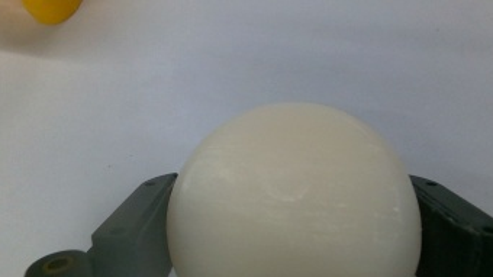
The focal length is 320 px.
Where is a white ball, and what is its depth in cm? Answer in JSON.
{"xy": [295, 228], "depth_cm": 7.0}
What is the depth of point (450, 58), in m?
0.133
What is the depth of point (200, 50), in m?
0.151
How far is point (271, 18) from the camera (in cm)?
15.2
